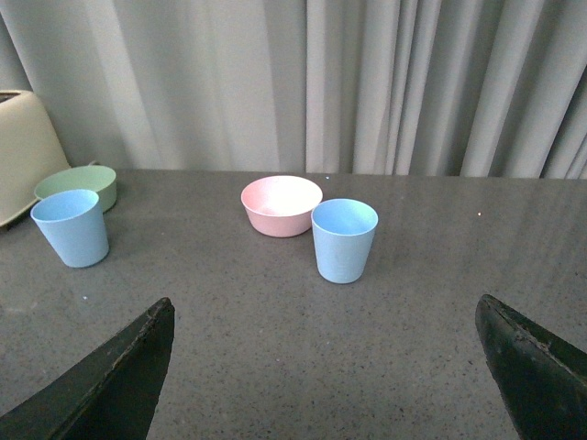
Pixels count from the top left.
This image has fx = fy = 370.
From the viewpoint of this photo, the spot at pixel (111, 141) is 73.2 centimetres away.
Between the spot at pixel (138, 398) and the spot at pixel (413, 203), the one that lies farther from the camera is the spot at pixel (413, 203).
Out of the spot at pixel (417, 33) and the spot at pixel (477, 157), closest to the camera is the spot at pixel (417, 33).
